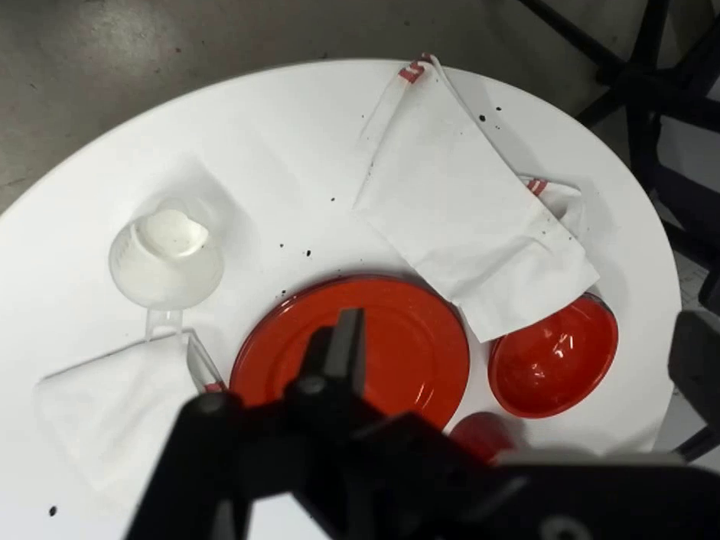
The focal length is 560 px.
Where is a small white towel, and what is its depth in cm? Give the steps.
Pixel: (445, 202)
Edges: (375, 109), (540, 319)
Size in the image = √((540 − 375)² + (319 − 109)²) = 267 px
Real size ≈ 25.8 cm
Depth = focal length × real size ÷ size in the image = 560 × 25.8 ÷ 267 = 54.1 cm
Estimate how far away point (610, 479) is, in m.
0.09
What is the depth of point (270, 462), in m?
0.11
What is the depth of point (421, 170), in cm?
51.9
